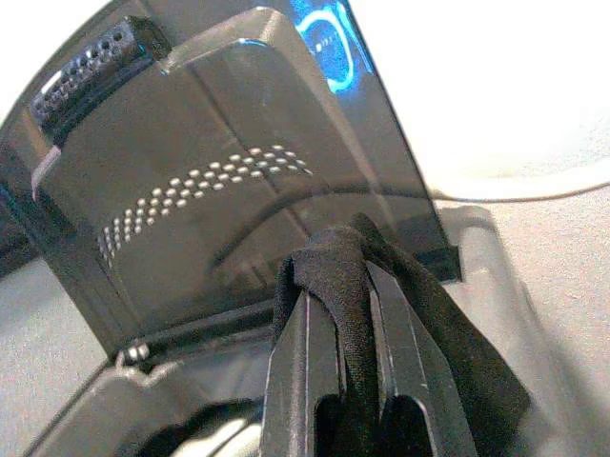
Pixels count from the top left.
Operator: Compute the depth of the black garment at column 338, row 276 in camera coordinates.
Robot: around 3.3 inches
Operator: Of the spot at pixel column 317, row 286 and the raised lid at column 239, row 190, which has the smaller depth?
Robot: the spot at pixel column 317, row 286
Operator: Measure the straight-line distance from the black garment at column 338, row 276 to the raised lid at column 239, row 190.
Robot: around 10.5 inches
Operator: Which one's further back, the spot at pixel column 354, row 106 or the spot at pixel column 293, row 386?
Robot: the spot at pixel column 354, row 106
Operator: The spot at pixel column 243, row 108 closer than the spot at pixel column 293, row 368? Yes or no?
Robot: no
